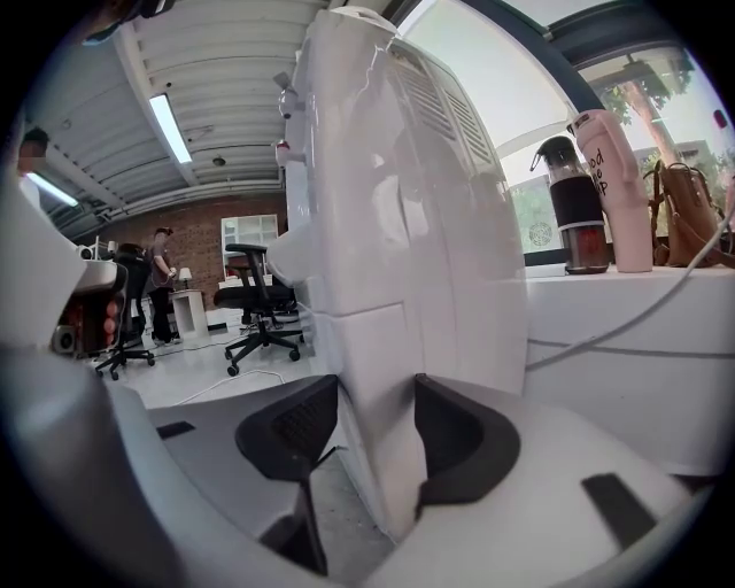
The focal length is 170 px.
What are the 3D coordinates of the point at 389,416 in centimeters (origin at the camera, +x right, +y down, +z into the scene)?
(1.1, 7.7, 9.4)

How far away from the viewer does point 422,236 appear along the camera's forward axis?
0.103 meters

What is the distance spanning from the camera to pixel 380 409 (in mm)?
92

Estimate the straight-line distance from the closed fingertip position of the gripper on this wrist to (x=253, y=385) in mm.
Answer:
985

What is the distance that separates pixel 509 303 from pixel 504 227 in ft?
0.250

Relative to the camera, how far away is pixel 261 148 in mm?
2076

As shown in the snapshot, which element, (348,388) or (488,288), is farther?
(488,288)

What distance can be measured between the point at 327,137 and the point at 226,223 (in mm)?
3588

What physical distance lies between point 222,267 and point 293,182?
11.152 ft

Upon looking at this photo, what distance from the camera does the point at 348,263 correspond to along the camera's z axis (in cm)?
8.5

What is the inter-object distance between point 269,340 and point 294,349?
0.821ft

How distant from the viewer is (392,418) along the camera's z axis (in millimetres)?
95

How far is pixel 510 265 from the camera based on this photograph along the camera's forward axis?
148 mm

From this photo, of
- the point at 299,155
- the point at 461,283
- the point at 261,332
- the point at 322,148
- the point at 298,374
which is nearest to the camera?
the point at 322,148

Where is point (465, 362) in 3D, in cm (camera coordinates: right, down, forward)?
(7.2, 5.4, 12.0)

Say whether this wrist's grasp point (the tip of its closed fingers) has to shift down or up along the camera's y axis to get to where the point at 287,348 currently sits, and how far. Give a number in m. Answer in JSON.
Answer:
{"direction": "down", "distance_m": 0.381}

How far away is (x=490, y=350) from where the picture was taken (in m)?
0.135

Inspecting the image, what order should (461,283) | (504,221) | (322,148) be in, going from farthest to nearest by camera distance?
(504,221) > (461,283) > (322,148)

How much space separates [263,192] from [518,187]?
12.645 feet

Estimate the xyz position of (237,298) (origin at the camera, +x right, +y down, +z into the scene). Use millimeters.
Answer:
(-800, 33, 881)

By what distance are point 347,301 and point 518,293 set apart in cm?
18.4

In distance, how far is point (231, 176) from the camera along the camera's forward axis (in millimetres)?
2426

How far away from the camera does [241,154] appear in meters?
2.034

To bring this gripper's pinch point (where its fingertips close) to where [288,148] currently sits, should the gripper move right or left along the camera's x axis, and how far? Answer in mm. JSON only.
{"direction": "left", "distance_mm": 138}

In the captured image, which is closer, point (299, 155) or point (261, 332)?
point (299, 155)

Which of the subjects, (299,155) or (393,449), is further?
(299,155)

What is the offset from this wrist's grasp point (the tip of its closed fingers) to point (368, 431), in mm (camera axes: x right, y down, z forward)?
(5, 31, -18)
